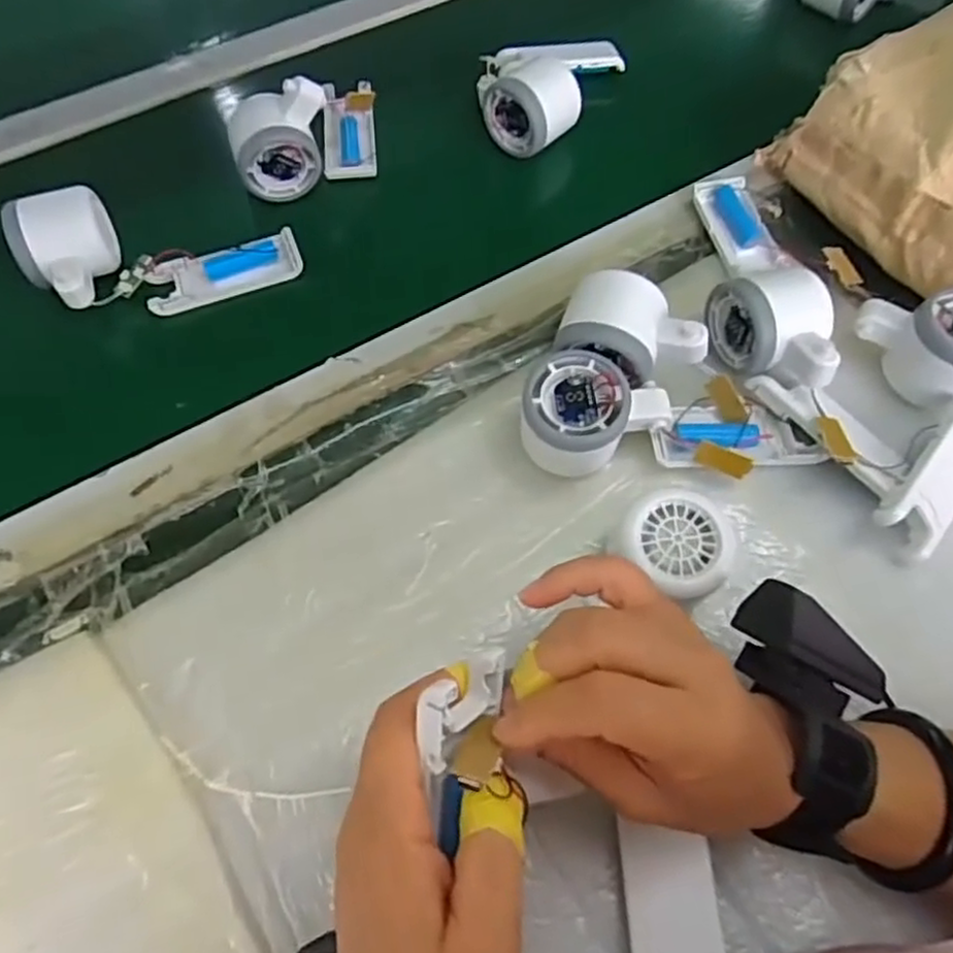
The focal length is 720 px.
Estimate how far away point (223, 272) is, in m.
0.49
